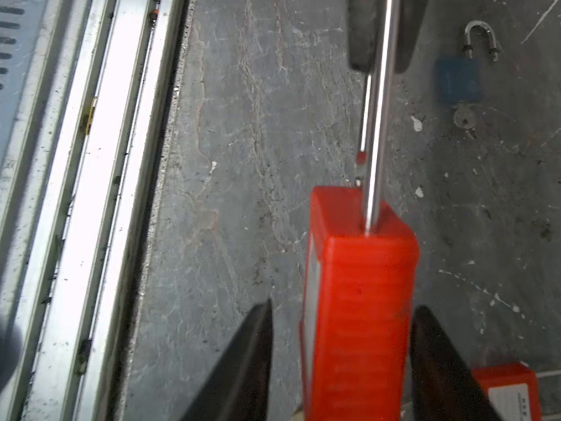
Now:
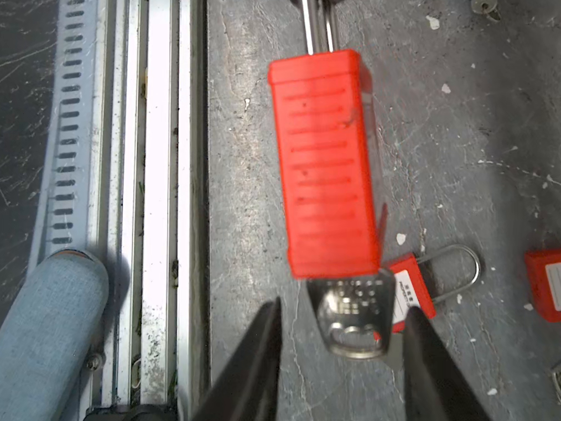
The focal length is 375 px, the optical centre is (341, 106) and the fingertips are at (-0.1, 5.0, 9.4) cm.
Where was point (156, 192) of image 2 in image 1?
[78, 254]
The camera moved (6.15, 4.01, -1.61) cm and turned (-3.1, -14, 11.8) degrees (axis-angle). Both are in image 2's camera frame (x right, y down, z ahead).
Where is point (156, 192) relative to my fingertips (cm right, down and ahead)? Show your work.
Same point in image 1: (78, 254)
Lens distortion: small
With the camera's turn undone = (78, 254) rotated by (3.1, 14, -11.8) degrees = (227, 251)
Disparity in x = 227 - 156 = 71 px
Pixels from centre = 227 - 341 = -114 px
Depth = (focal length × move right - pixels from centre × move ahead) / disparity = (375 × 6.15 - (-114) × (-1.61)) / 71 = (2306.25 - 183.54) / 71 = 2122.71 / 71 = 29.9 cm
Right of the camera ≈ -14.7 cm
Down from the camera ≈ 6.4 cm
From the fingertips = (right, down, depth) - fingertips = (-14.7, 6.4, 29.9) - (-0.1, 5.0, 9.4) = (-14.6, 1.4, 20.5) cm
Is that point where the fingertips would close? no
